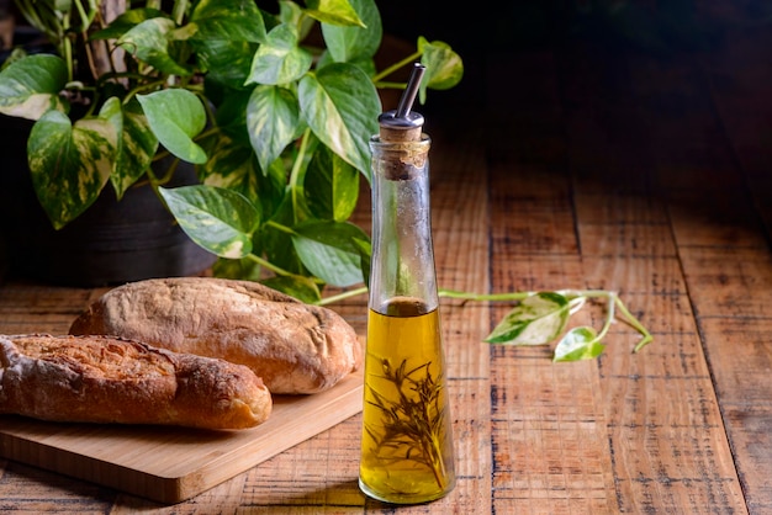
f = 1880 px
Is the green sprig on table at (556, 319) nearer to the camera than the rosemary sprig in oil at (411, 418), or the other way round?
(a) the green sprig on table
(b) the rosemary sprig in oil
b
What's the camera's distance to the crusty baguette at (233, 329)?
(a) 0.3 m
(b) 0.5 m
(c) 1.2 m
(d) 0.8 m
c
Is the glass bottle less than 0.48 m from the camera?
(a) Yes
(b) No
b
